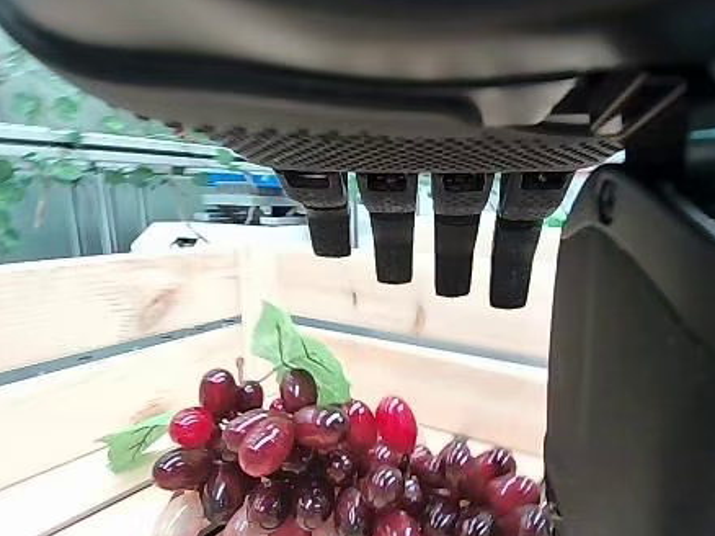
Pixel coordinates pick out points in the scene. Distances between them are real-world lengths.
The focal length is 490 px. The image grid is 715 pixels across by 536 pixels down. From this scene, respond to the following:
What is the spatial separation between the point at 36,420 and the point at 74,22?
318mm

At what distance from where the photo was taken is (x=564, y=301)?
0.08m

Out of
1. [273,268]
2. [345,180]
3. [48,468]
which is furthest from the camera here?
[273,268]

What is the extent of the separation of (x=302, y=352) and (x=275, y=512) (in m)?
0.09

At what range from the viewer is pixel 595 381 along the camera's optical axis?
7.1 centimetres

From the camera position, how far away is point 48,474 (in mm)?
305

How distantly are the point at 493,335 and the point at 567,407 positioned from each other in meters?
0.26

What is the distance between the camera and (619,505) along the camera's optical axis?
6.6 centimetres

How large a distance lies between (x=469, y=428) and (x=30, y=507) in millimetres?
264

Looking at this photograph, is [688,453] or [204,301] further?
[204,301]

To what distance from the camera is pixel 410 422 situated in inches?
10.21

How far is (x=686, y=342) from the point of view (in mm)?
53

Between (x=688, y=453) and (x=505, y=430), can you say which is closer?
(x=688, y=453)

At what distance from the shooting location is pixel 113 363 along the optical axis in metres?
0.34

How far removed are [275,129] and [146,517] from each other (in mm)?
262

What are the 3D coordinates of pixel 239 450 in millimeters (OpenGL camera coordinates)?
(-55, -85, -229)

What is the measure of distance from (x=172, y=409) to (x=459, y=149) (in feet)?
1.17

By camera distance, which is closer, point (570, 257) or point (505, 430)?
point (570, 257)

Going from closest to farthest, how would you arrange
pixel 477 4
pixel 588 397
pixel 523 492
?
1. pixel 477 4
2. pixel 588 397
3. pixel 523 492

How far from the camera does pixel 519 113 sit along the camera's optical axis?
0.199ft

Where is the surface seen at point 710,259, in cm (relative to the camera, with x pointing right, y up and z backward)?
(3.6, 0.1, -4.7)

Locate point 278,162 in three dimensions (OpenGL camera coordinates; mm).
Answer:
(-13, 17, -88)

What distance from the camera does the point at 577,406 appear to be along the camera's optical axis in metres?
0.08
